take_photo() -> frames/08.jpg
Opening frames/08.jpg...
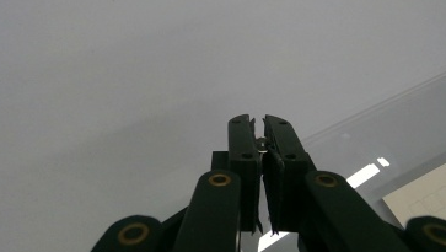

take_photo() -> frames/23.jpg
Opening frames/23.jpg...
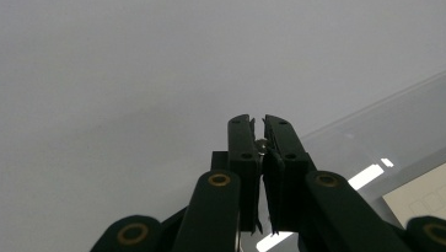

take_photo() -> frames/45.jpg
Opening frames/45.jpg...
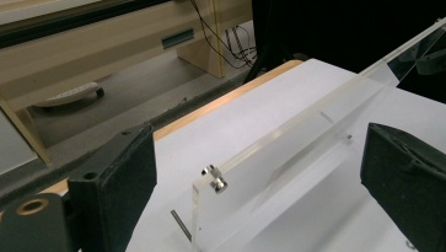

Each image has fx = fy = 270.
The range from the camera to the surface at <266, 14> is 143.4 centimetres.
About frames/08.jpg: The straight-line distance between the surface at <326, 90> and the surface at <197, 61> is 9.0 centimetres.
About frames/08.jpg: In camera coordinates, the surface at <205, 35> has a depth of 19.0 centimetres.
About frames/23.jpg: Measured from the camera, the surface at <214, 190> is 6.9 centimetres away.
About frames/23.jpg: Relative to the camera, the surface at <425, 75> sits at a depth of 18.7 centimetres.
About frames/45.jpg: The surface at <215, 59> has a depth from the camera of 178.8 centimetres.
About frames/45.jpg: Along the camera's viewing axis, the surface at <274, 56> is 143.7 centimetres out.
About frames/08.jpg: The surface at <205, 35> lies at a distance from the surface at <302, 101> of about 8.2 centimetres.
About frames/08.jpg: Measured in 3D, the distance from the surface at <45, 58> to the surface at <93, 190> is 9.5 centimetres.
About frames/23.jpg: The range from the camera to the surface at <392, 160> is 16.1 centimetres.
